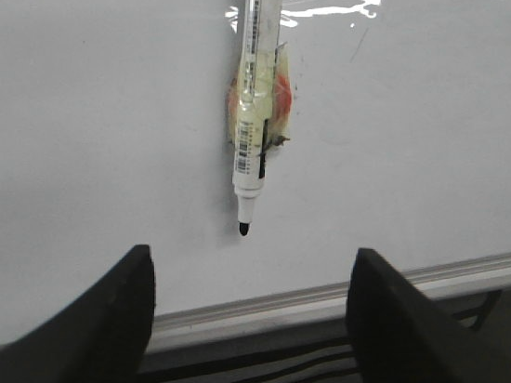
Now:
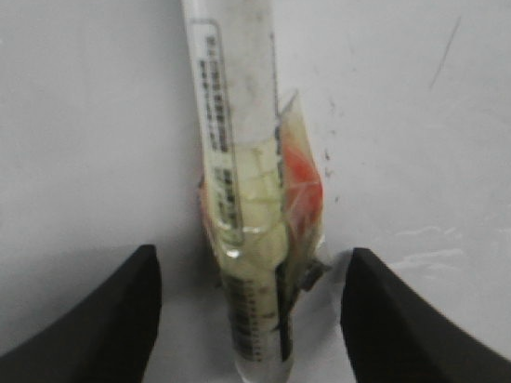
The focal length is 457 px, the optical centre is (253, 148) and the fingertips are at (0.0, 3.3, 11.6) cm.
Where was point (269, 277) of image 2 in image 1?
[261, 123]
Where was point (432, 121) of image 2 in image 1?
[351, 79]
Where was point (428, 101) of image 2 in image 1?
[350, 68]
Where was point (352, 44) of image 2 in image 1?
[315, 29]
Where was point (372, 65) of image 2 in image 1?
[324, 42]
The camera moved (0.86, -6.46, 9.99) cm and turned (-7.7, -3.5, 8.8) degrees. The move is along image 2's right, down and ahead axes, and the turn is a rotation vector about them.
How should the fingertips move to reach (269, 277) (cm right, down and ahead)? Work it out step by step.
Same point in image 1: (261, 123)
Lens distortion: small
Corrected for the turn = (261, 123) rotated by (7.7, 3.5, -8.8) degrees = (281, 58)
Disparity in y = 58 - 277 = -219 px
Pixels from centre = 58 - 148 = -90 px
Depth = (focal length × move down - pixels from centre × move ahead) / disparity = (457 × (-6.46) - (-90) × 9.99) / (-219) = (-2952.22 - (-899.1)) / (-219) = -2053.12 / (-219) = 9.4 cm
Right of the camera = (x - centre x) × depth / focal length = (269 - 253) × 9.4 / 457 = 0.3 cm
Down from the camera = (y - centre y) × depth / focal length = (277 - 148) × 9.4 / 457 = 2.7 cm
Offset = (right, down, depth) - fingertips = (0.3, 2.7, 9.4) - (0.0, 3.3, 11.6) = (0.3, -0.6, -2.2) cm
If I closed now, would that point be between the fingertips? maybe
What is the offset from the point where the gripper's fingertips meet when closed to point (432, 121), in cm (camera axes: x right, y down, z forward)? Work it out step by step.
Same point in image 1: (351, 79)
Lens distortion: small
Corrected for the turn = (351, 79) rotated by (7.7, 3.5, -8.8) degrees = (367, -4)
Disparity in y = -4 - 121 = -125 px
Pixels from centre = -4 - 148 = -152 px
Depth = (focal length × move down - pixels from centre × move ahead) / disparity = (457 × (-6.46) - (-152) × 9.99) / (-125) = (-2952.22 - (-1518.48)) / (-125) = -1433.74 / (-125) = 11.5 cm
Right of the camera = (x - centre x) × depth / focal length = (432 - 253) × 11.5 / 457 = 4.5 cm
Down from the camera = (y - centre y) × depth / focal length = (121 - 148) × 11.5 / 457 = -0.7 cm
Offset = (right, down, depth) - fingertips = (4.5, -0.7, 11.5) - (0.0, 3.3, 11.6) = (4.5, -4.0, -0.1) cm
If I closed now, would that point be between the fingertips? no
